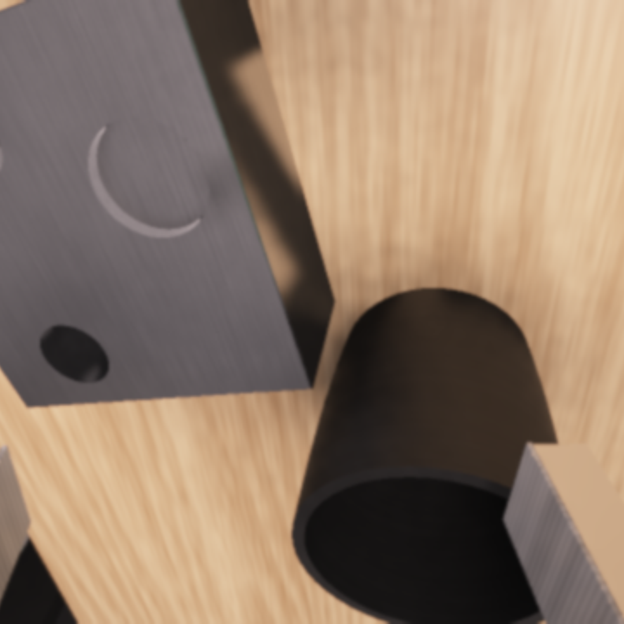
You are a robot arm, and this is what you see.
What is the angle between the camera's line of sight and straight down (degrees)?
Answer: approximately 37 degrees
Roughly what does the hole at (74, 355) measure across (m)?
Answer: approximately 0.024 meters
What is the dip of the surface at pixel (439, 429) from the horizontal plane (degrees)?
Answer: approximately 89 degrees
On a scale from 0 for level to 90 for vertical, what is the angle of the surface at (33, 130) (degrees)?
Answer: approximately 0 degrees
